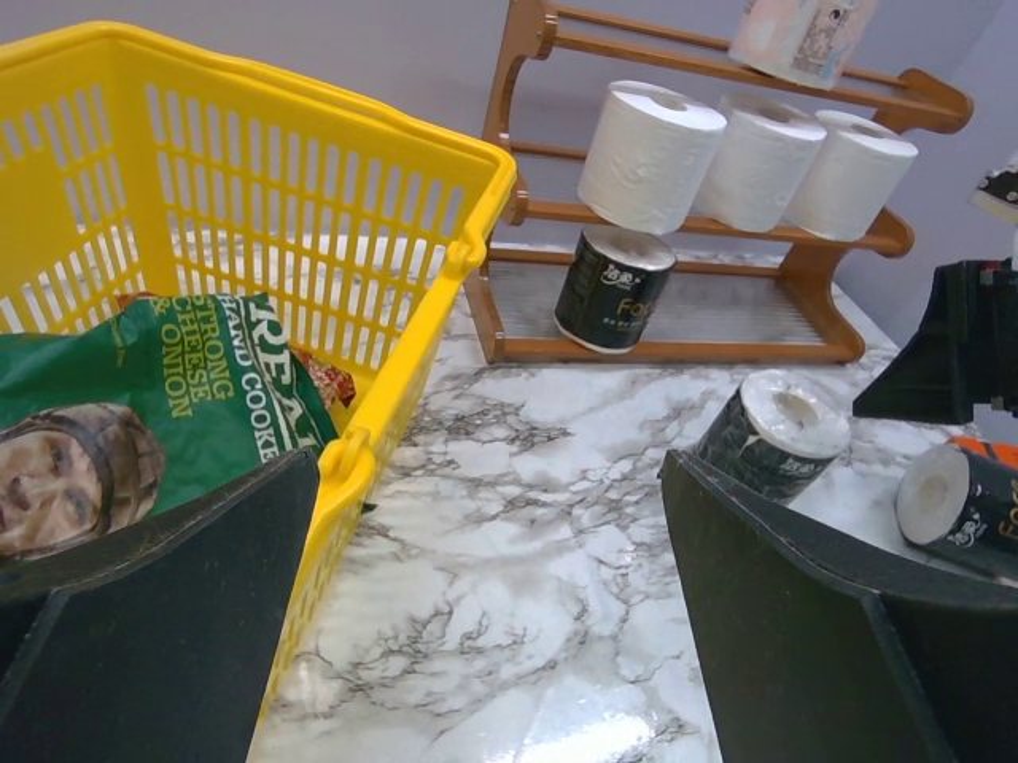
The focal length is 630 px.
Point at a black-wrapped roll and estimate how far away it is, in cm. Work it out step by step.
Pixel: (956, 504)
Endpoints: (949, 558), (983, 457)
Apparent size = √((983 - 949)² + (558 - 457)²) = 107 px
Actual size ≈ 9.7 cm
Depth = focal length × actual size / apparent size = 630 × 9.7 / 107 = 57.1 cm
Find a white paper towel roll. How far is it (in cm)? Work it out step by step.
Pixel: (656, 143)
Endpoints: (628, 228), (672, 91)
Apparent size = √((672 - 628)² + (228 - 91)²) = 144 px
Actual size ≈ 13.2 cm
Depth = focal length × actual size / apparent size = 630 × 13.2 / 144 = 57.8 cm
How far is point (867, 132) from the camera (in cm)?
65.0
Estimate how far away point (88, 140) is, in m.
0.44
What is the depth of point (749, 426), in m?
0.52
